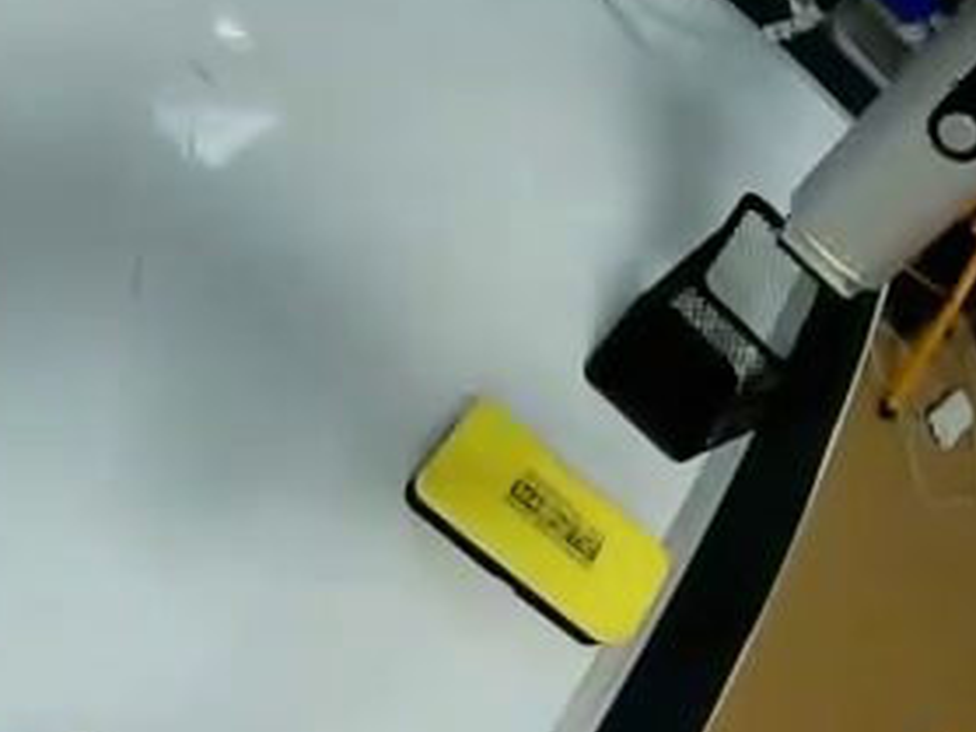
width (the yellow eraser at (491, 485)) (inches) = 2.1
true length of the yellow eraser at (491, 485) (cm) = 11.0
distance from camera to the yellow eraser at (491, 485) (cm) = 29.1
